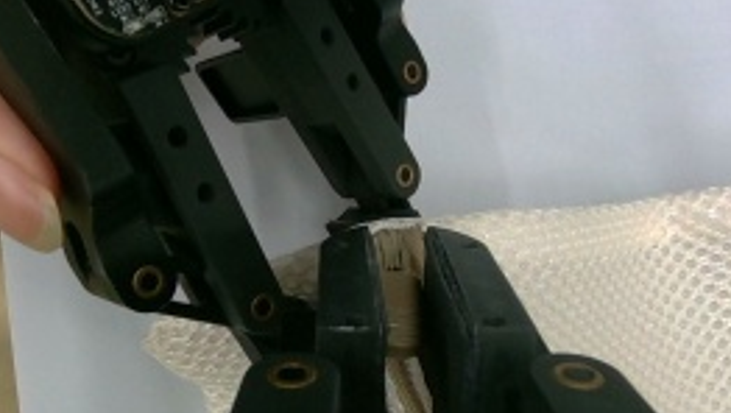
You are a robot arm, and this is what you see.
* **camera-nearest of the spot at column 93, row 392 and the spot at column 182, row 224:** the spot at column 182, row 224
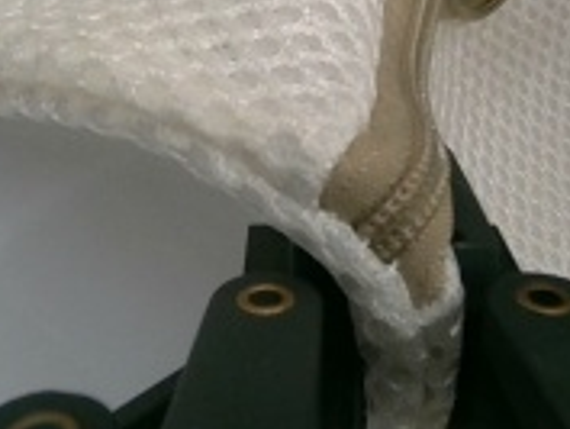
* **camera-nearest of the spot at column 188, row 95 and the spot at column 72, row 333:** the spot at column 188, row 95
